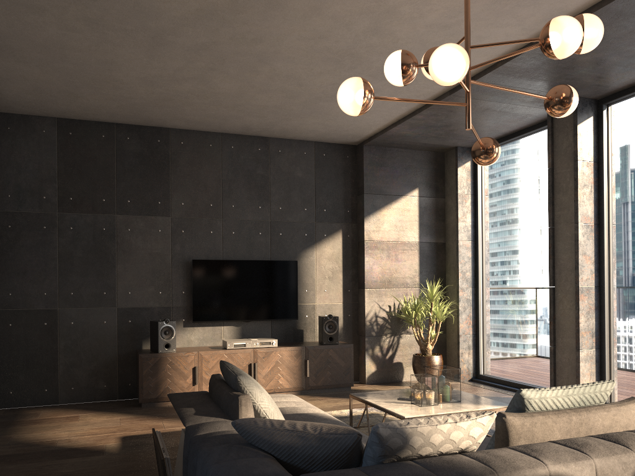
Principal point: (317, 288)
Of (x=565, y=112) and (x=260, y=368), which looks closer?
(x=565, y=112)

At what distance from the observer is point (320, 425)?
6.77 ft

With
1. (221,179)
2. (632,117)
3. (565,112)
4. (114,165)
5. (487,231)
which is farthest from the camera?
(487,231)

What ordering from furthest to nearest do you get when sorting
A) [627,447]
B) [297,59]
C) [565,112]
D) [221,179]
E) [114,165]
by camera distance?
[221,179], [114,165], [297,59], [565,112], [627,447]

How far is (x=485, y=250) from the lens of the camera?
6.93 meters

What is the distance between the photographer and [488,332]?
6.89 meters

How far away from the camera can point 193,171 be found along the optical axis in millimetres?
6323

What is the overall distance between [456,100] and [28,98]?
13.5 ft

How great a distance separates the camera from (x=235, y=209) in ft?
21.3

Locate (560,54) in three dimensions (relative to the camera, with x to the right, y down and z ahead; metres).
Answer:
(1.14, -1.09, 2.57)

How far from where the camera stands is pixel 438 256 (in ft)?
23.8

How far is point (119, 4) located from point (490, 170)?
4779mm

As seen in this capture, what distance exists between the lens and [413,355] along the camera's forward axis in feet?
22.1

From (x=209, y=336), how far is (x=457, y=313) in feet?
10.2

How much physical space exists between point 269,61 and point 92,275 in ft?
10.0

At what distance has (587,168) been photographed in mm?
5233

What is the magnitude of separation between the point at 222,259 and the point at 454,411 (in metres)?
3.50

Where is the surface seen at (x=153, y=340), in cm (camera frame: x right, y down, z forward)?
(-174, 56, 580)

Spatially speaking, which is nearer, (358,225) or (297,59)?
(297,59)

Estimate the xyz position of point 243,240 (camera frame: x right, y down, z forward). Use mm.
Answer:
(-883, -572, 6525)

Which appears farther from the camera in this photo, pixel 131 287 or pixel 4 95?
pixel 131 287

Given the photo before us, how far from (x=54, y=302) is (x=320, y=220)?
3186 mm

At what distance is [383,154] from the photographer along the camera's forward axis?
6.98m
